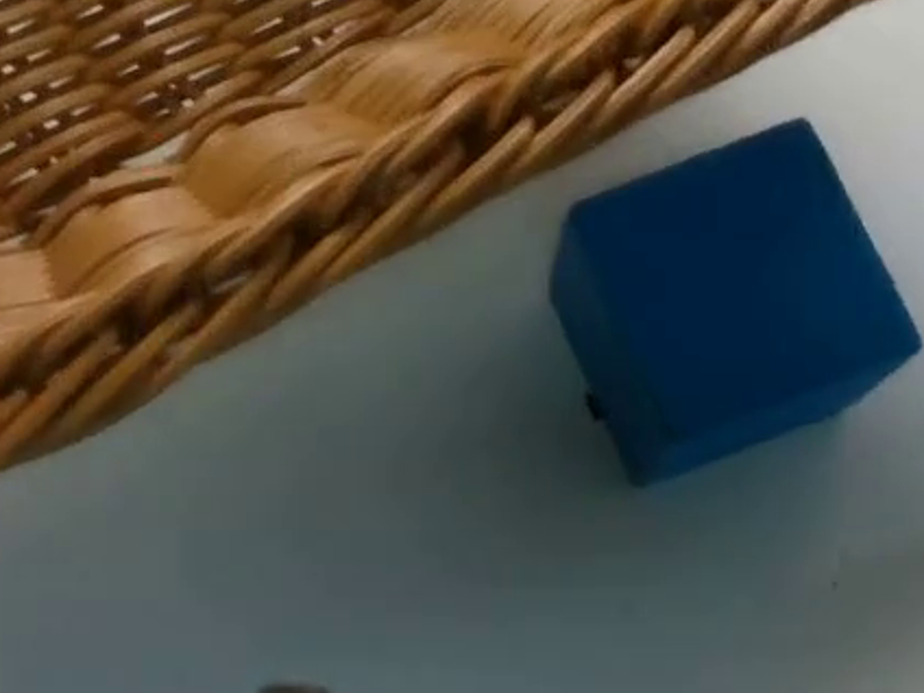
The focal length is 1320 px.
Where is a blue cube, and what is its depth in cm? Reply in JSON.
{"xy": [731, 312], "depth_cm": 24.5}
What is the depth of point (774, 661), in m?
0.280
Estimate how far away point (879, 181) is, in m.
0.304
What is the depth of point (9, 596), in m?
0.291
